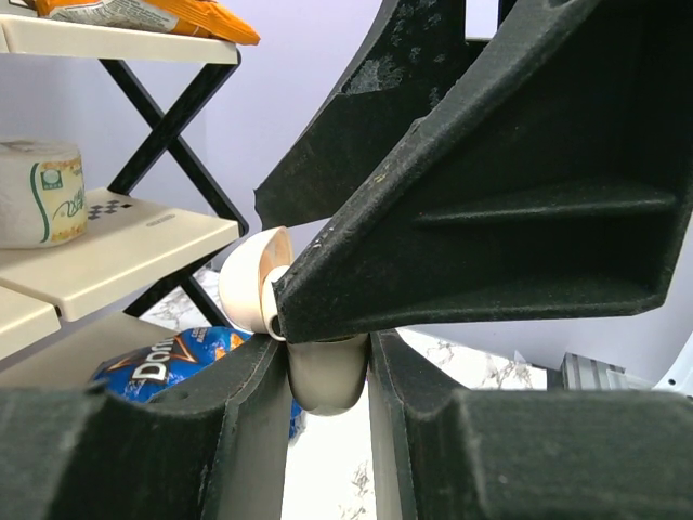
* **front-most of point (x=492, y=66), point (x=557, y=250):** point (x=492, y=66)
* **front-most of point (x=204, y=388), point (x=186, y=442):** point (x=186, y=442)
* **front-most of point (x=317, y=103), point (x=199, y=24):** point (x=199, y=24)
